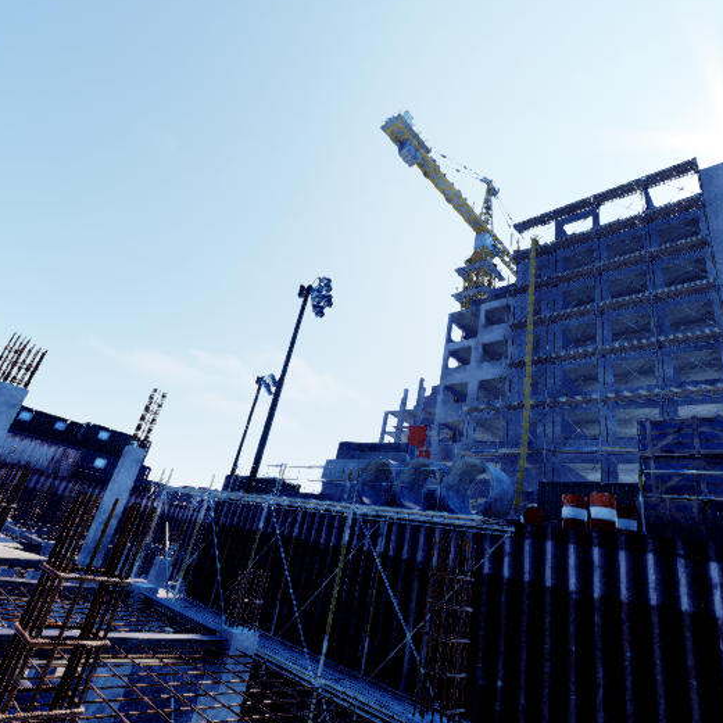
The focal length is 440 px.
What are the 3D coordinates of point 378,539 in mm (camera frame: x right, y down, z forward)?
(542, 5257, 13399)

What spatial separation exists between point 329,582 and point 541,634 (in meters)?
6.70

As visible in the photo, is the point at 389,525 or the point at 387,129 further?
the point at 387,129

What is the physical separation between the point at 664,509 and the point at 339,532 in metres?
9.15

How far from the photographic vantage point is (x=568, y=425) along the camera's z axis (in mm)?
37257

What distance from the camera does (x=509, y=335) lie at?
42126mm

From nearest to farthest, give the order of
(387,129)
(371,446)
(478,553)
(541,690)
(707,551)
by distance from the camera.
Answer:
(707,551) → (541,690) → (478,553) → (371,446) → (387,129)

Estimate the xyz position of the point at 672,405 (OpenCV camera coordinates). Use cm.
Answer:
(2180, 307, 3015)

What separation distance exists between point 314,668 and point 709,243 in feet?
121

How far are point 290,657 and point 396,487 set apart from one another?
5299 millimetres

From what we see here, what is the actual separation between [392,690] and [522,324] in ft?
114

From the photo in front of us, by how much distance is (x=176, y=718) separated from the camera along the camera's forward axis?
45.1ft

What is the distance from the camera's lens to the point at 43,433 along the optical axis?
42.6 m

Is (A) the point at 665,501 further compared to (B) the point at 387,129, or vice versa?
(B) the point at 387,129

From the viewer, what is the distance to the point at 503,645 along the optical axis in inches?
383

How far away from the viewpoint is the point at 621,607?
337 inches

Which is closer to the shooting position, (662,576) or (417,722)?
(417,722)

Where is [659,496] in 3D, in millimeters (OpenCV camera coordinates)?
(6213, 2781, 9031)

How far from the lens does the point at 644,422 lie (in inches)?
407

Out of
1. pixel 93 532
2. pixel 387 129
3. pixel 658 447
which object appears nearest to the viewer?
pixel 658 447

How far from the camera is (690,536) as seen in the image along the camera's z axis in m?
8.86

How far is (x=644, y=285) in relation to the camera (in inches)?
1485

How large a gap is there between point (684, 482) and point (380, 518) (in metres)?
7.78
